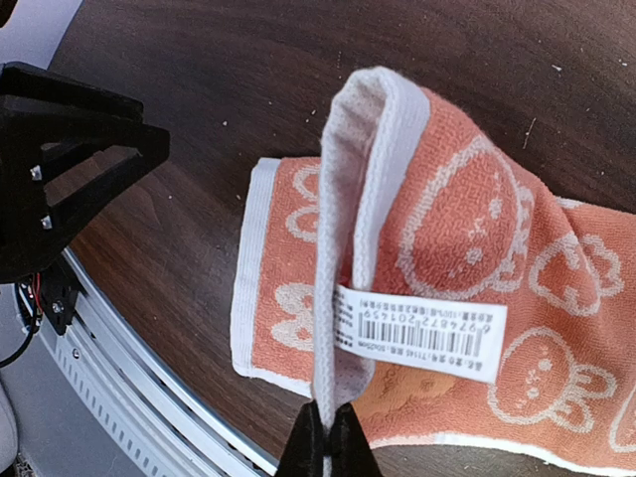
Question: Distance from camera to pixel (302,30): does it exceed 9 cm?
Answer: Yes.

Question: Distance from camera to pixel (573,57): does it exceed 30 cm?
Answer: No.

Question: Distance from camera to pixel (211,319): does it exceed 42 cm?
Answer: No.

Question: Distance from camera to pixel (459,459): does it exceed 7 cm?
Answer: Yes.

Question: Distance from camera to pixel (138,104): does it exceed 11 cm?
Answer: Yes.

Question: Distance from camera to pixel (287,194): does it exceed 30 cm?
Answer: No.

